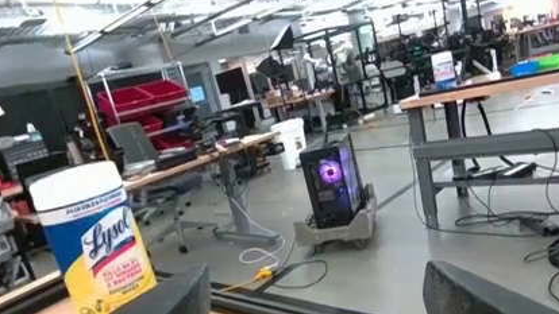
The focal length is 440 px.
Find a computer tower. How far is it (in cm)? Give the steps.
Location: (330, 166)
Edge pixels: (325, 145), (343, 225)
Apparent span = √((343 − 325)² + (225 − 145)²) = 82 px
Actual span ≈ 48.6 cm
Distance from the camera = focal length × actual span ÷ apparent span = 440 × 48.6 ÷ 82 = 260.8 cm
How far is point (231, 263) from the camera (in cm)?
286.9
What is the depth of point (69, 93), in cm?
454.9
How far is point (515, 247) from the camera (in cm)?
216.1
